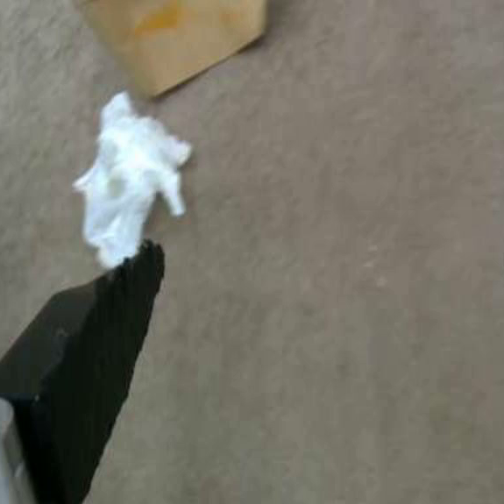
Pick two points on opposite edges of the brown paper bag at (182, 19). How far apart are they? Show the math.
True span ≈ 13.9 cm
Endpoints: (87, 19), (264, 19)
Span in pixels = 264 - 87 = 177 px
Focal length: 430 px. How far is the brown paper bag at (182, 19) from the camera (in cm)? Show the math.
Distance from the camera = focal length × true span / span in pixels = 430 × 13.9 / 177 = 33.8 cm
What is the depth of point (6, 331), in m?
0.39
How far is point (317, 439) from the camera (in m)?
0.30
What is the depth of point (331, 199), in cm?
32.8
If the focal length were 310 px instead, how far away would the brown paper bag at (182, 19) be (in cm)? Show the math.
Distance from the camera = focal length × true span / span in pixels = 310 × 13.9 / 177 = 24.3 cm
